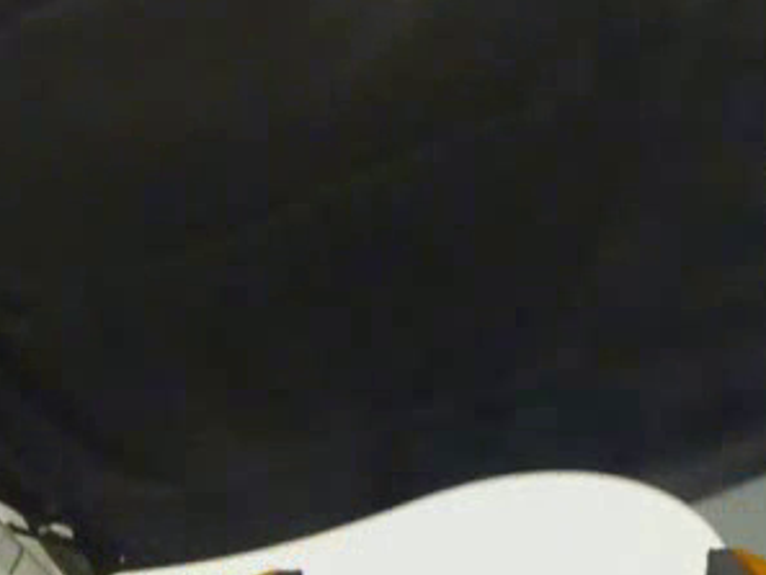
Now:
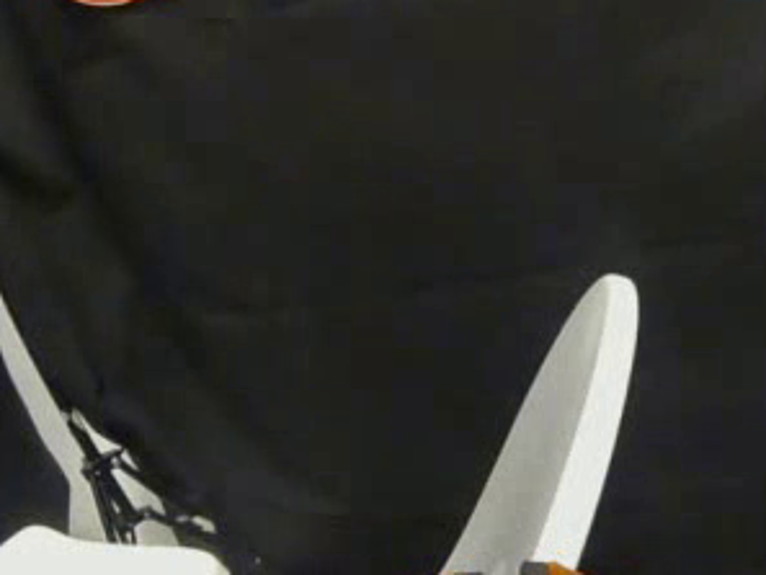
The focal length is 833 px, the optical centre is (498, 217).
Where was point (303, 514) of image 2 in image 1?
[144, 504]
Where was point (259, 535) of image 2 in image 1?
[117, 535]
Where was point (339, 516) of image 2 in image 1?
[174, 499]
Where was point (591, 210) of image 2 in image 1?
[296, 148]
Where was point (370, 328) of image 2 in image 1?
[141, 297]
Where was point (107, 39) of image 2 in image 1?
out of view
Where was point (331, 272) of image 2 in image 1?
[97, 252]
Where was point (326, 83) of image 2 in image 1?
[55, 85]
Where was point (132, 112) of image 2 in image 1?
out of view
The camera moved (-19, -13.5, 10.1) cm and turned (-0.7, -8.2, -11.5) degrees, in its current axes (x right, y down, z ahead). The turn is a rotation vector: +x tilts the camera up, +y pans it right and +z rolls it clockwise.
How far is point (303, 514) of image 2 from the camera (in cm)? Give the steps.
Match in image 1: (144, 504)
Lens distortion: too large to triangulate
Depth by eye ≈ 119.9 cm
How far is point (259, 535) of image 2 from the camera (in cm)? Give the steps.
Match in image 1: (117, 535)
Lens distortion: too large to triangulate
Depth by eye ≈ 124.7 cm
